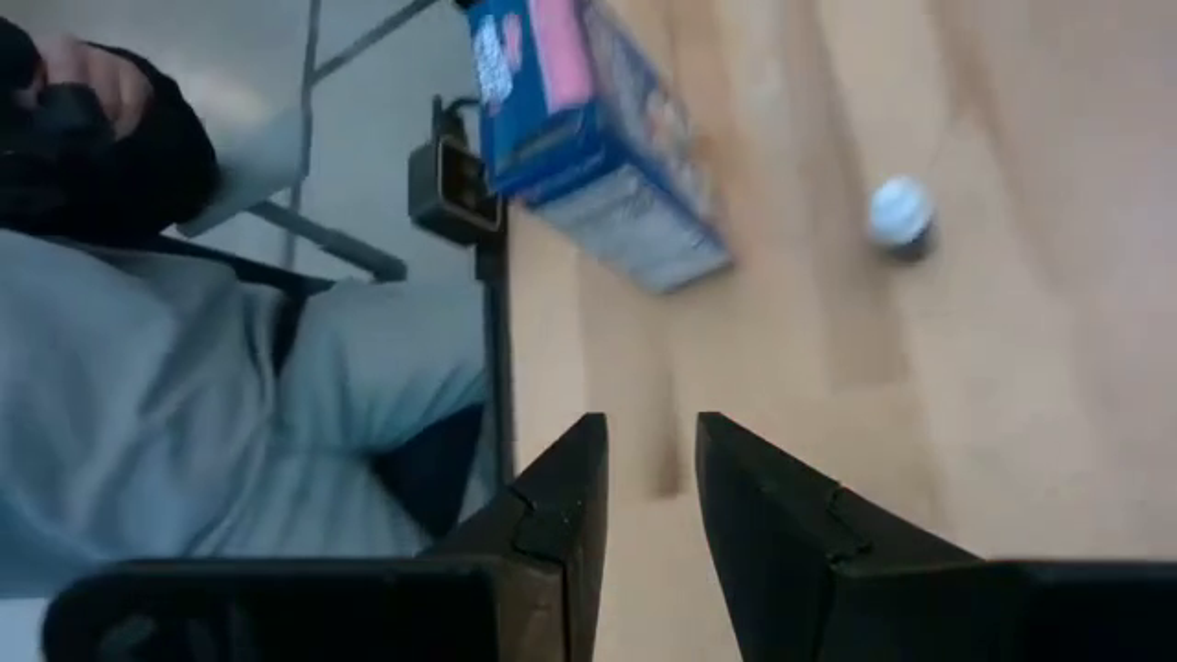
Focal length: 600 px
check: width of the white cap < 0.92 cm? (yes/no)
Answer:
No.
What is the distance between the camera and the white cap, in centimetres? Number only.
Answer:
19.1
